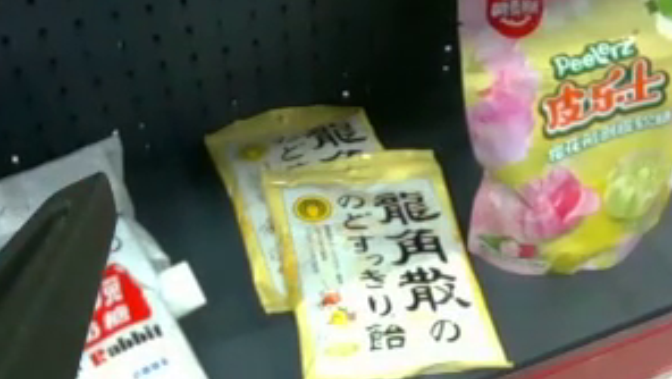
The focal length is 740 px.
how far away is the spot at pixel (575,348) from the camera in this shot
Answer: 47.4 centimeters, roughly.
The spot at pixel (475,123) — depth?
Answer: 45.0 centimeters, roughly.
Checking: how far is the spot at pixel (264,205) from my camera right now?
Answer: I'd estimate 53.2 centimeters.
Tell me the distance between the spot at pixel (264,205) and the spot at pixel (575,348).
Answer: That's roughly 23.2 centimeters.
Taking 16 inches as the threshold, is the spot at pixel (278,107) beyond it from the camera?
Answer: yes
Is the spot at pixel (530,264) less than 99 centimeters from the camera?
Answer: yes
